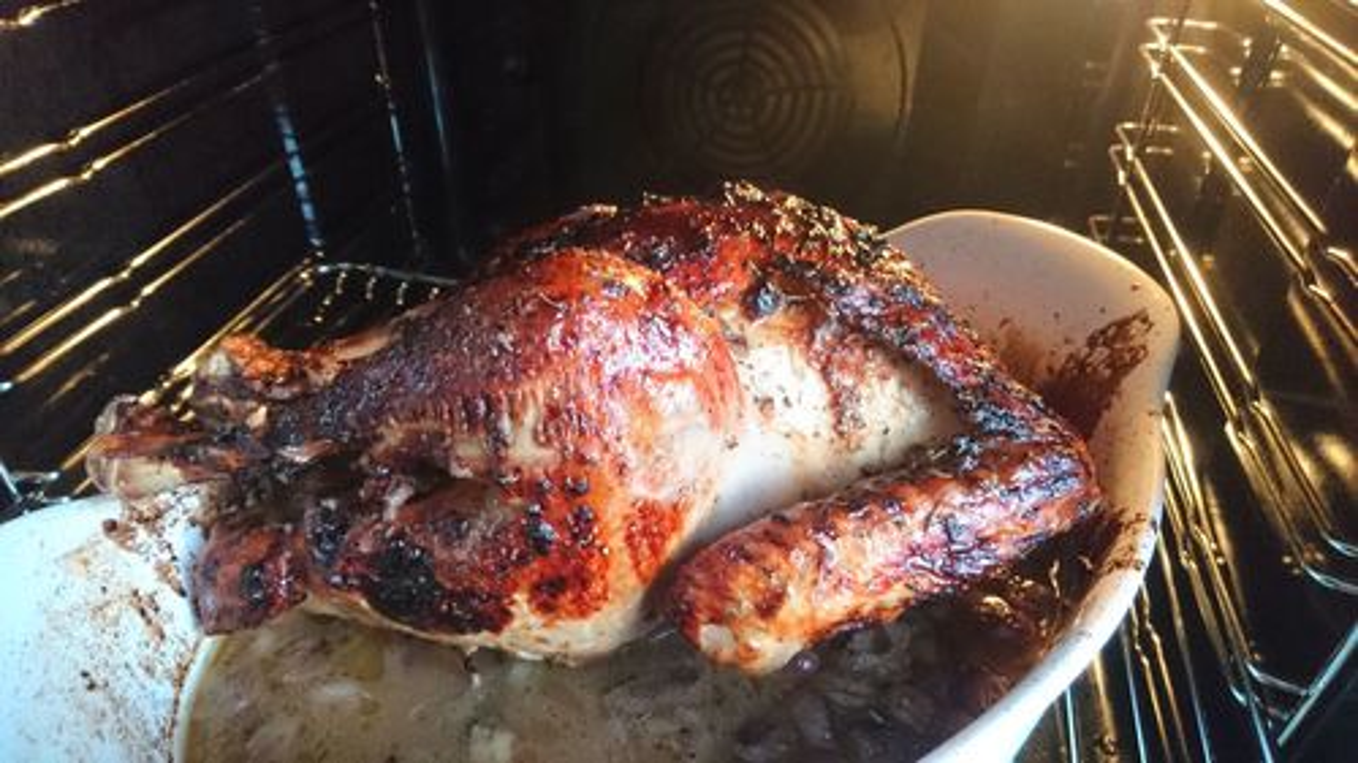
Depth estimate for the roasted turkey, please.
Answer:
Looks like 50.7 centimeters.
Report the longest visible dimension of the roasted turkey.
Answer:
Somewhere around 37.0 centimeters.
